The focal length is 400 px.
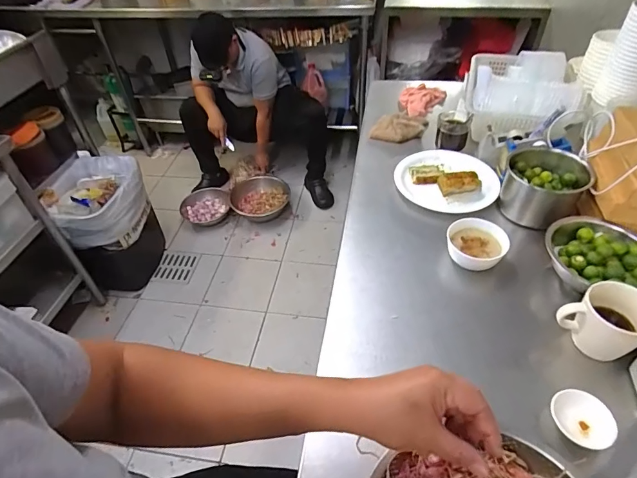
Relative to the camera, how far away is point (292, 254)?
2034mm

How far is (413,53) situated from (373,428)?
231.4cm

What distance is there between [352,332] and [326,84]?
2.18 meters

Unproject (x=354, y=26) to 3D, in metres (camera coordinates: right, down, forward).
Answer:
(0.198, -1.166, 2.178)

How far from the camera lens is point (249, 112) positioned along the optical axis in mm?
2252

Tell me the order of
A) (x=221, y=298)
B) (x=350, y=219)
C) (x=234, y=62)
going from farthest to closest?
1. (x=234, y=62)
2. (x=221, y=298)
3. (x=350, y=219)

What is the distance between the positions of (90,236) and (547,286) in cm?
164.8

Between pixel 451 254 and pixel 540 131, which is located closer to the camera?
pixel 451 254

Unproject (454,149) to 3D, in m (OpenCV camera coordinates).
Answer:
(0.351, -0.230, 1.023)

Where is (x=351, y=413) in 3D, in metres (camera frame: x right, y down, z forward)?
(0.029, 0.153, 0.348)

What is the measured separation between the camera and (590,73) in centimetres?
104.8

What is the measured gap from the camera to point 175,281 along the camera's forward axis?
6.518 ft

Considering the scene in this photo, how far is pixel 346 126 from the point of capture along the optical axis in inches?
100.80

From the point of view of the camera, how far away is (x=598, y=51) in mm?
1058

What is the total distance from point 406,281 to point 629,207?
40.8cm

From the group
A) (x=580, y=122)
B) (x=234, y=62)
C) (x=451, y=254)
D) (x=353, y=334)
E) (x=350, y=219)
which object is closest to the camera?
(x=353, y=334)

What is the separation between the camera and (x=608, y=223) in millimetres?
728

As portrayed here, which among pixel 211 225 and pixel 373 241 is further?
pixel 211 225

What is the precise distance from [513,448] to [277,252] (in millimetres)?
1677

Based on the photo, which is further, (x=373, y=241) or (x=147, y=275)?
(x=147, y=275)

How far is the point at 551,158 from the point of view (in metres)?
0.84

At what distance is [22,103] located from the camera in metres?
2.15

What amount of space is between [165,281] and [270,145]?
1.10 m
